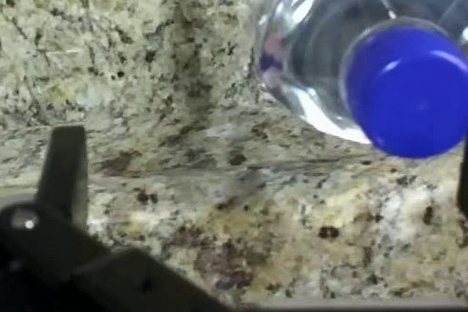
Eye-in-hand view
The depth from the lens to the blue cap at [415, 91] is 0.16 m.
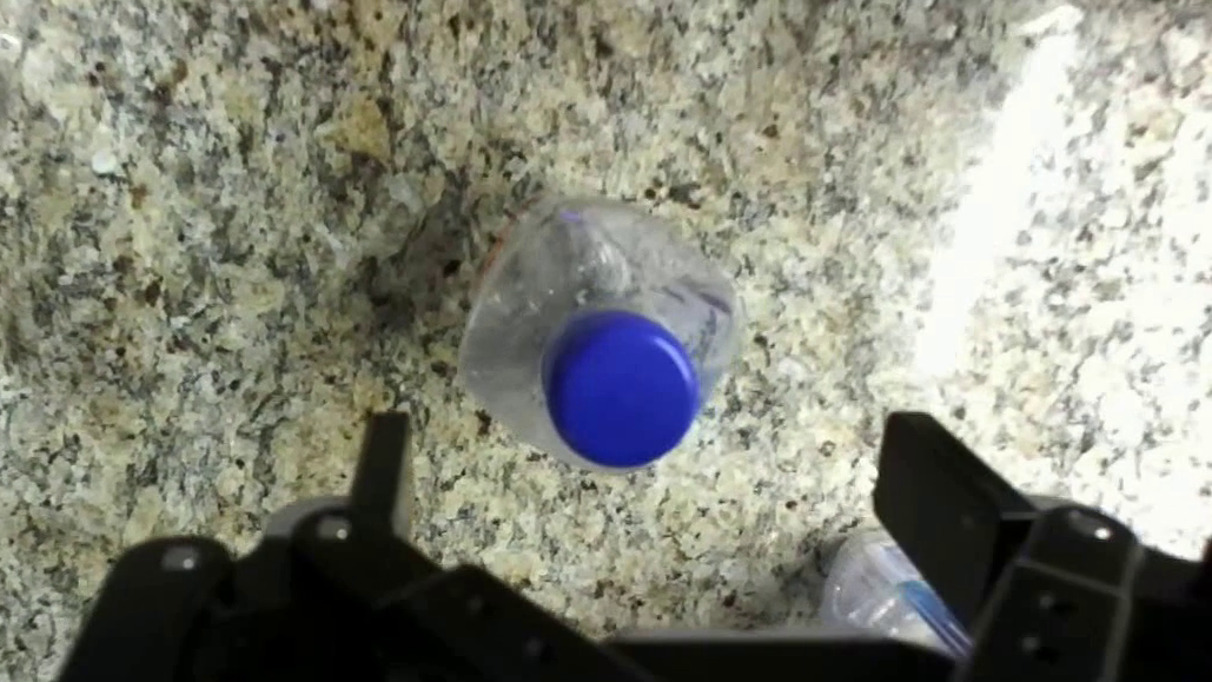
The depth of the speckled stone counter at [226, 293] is 0.35 m.
